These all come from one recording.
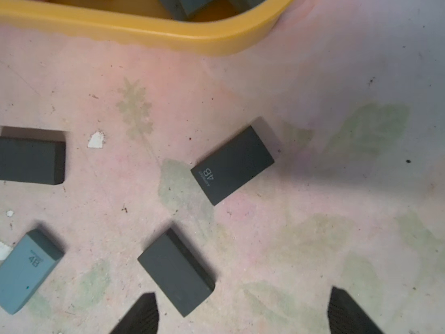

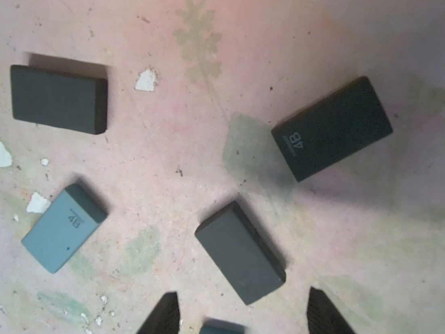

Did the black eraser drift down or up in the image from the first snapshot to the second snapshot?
down
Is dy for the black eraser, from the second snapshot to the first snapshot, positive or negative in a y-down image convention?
negative
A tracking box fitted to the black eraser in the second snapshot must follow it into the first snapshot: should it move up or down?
up
